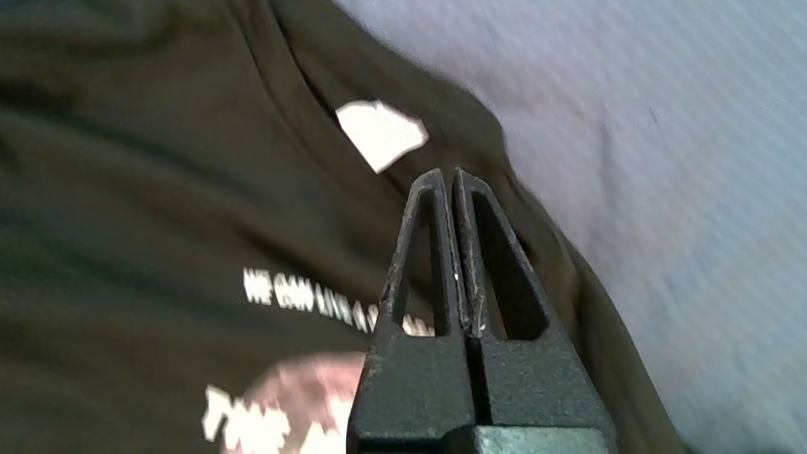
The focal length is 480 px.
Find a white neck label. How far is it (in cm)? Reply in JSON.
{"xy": [380, 132], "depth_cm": 21.3}
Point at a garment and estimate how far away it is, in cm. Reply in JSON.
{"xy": [115, 178], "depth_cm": 19.5}
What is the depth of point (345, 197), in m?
0.218
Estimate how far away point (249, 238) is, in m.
0.209
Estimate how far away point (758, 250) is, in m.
0.240
